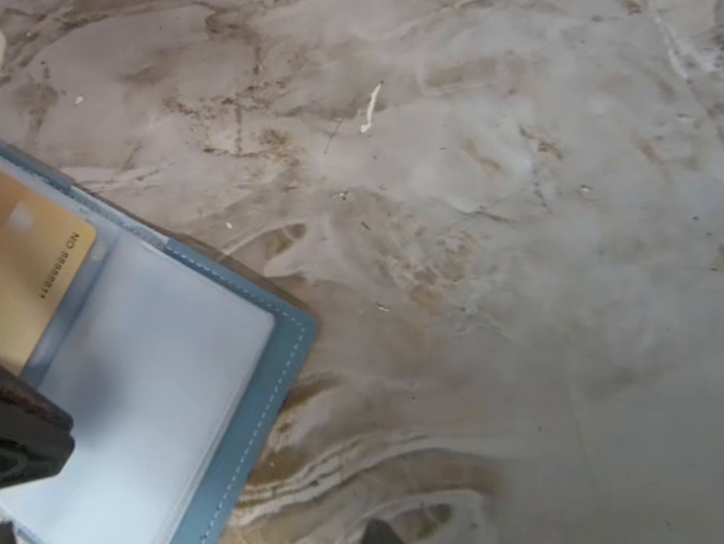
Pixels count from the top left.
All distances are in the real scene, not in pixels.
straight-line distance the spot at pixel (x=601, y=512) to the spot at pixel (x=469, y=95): 5.1in
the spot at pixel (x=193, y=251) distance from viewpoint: 7.3in
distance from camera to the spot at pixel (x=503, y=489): 7.7in
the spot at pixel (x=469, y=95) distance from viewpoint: 8.5in
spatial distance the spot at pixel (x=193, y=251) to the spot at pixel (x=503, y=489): 4.7in
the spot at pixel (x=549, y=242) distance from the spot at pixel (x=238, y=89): 4.6in
